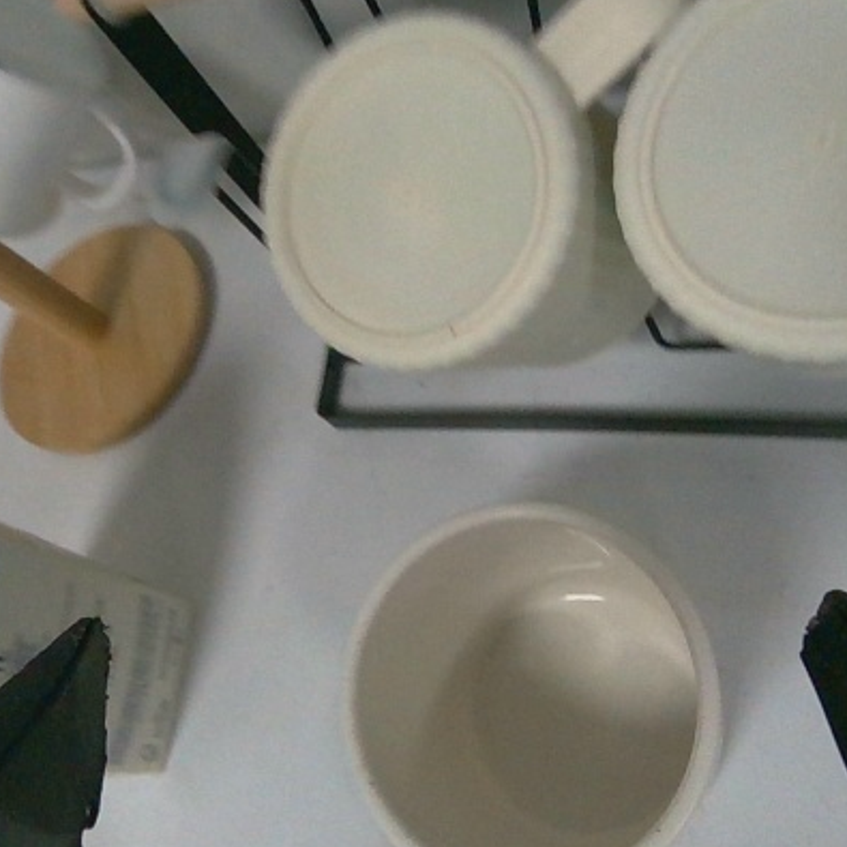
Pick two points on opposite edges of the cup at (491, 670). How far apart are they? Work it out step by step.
Physical span ≈ 8.6 cm
Edges: (391, 570), (664, 843)
Apparent span = √((664 - 391)² + (843 - 570)²) = 386 px
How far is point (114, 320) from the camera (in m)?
0.420
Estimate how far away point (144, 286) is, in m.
0.420
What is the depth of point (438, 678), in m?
0.256
